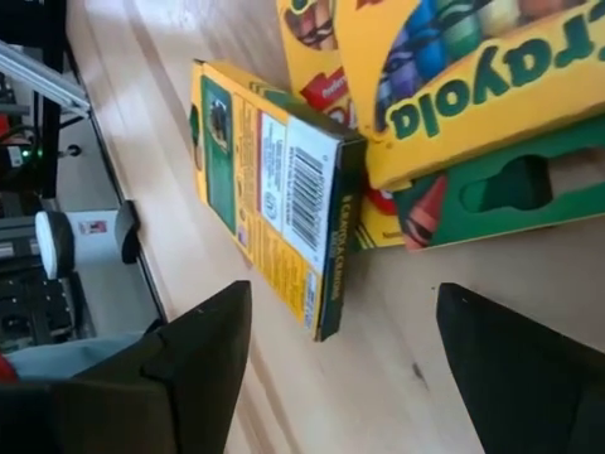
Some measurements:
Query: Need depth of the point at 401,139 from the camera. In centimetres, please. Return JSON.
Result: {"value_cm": 10.4}
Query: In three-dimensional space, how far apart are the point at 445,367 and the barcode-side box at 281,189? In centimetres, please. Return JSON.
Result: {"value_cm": 7.5}
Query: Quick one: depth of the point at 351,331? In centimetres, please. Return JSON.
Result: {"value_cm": 15.0}
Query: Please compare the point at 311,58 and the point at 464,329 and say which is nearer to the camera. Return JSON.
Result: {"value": "point at 464,329"}
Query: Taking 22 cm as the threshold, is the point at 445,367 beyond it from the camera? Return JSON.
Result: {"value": false}
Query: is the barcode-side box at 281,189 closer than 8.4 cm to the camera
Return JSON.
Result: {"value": false}
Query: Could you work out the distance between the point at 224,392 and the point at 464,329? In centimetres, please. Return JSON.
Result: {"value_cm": 5.2}
